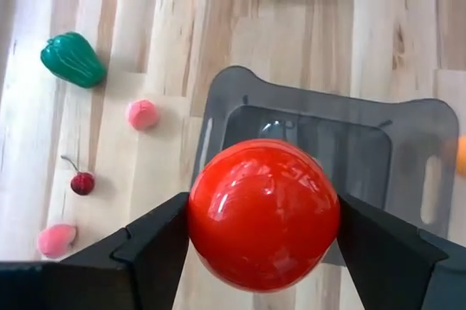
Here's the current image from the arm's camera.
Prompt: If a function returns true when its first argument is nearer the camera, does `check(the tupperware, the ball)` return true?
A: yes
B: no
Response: B

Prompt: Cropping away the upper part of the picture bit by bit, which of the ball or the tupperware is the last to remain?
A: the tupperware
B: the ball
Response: B

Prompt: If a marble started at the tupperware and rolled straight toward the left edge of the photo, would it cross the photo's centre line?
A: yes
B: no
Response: A

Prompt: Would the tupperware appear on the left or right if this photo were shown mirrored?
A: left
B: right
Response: A

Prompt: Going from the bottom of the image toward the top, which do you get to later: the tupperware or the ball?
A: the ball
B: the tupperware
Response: B

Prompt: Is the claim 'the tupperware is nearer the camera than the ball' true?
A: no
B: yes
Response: A

